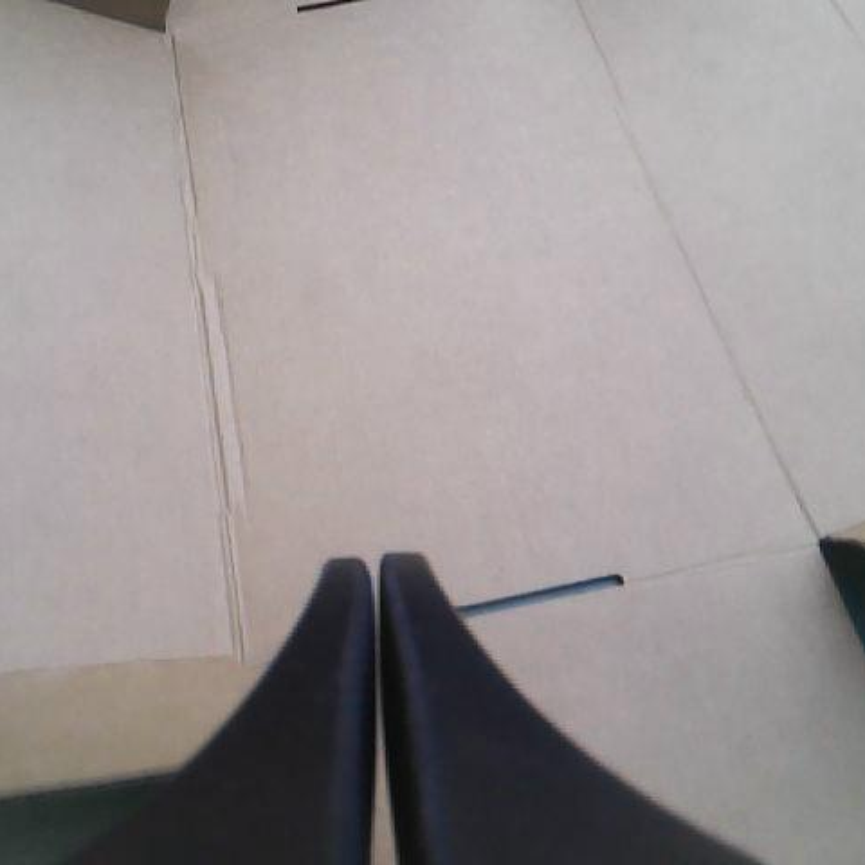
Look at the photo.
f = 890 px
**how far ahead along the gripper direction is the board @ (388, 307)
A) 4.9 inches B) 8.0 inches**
B) 8.0 inches

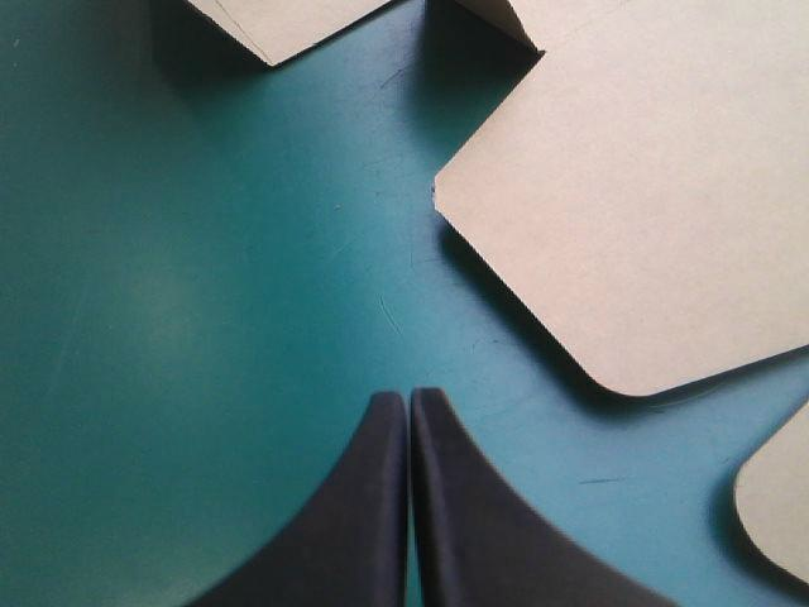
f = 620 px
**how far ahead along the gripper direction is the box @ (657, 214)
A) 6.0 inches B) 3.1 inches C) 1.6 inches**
A) 6.0 inches

